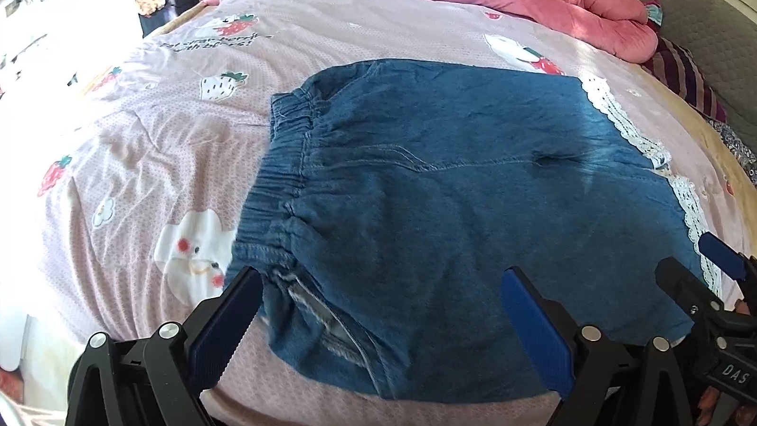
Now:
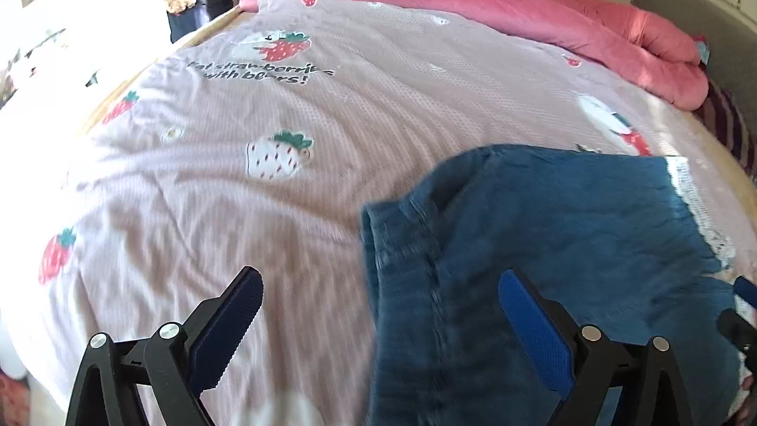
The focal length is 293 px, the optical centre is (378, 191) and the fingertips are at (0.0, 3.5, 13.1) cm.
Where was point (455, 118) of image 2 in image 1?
[358, 52]
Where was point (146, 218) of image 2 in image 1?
[127, 136]
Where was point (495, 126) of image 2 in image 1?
[391, 54]
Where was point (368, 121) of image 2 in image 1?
[289, 60]
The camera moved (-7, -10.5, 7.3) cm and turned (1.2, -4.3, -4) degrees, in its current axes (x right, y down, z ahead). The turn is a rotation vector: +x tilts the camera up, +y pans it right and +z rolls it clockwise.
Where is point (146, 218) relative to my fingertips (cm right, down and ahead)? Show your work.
Same point in image 1: (127, 136)
Lens distortion: too large to triangulate
Estimated depth: about 19.4 cm
Right of the camera: about -20.0 cm
Down from the camera: about 2.4 cm
From the fingertips = (right, down, depth) - fingertips = (-20.0, 2.4, 19.4) - (0.0, 3.5, 13.1) = (-20.0, -1.1, 6.3) cm
Would the fingertips close on that exact spot? no
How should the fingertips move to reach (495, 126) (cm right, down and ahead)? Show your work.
Same point in image 1: (391, 54)
Lens distortion: too large to triangulate
Estimated depth: about 30.6 cm
Right of the camera: about 13.1 cm
Down from the camera: about -7.3 cm
From the fingertips = (right, down, depth) - fingertips = (13.1, -7.3, 30.6) - (0.0, 3.5, 13.1) = (13.1, -10.8, 17.5) cm
Would the fingertips close on that exact spot? no
